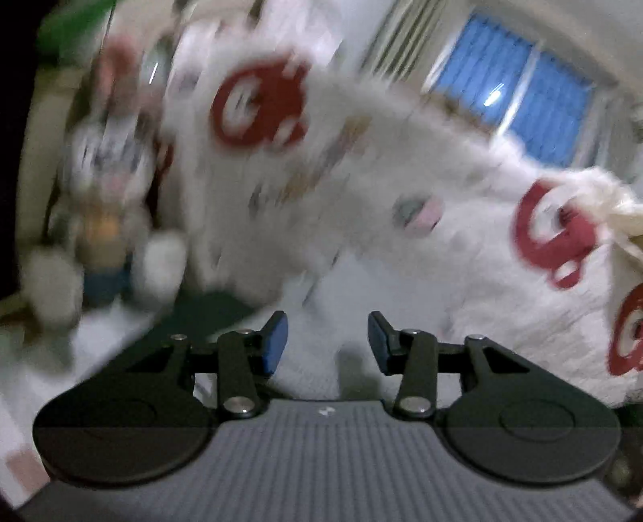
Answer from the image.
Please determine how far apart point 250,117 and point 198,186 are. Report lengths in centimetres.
About 16.8cm.
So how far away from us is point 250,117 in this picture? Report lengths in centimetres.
About 52.6cm.
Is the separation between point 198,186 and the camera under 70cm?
Yes.
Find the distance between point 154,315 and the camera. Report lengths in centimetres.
About 50.6cm.
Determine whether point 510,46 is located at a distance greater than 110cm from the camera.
Yes.
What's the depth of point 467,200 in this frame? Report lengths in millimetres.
About 458mm.
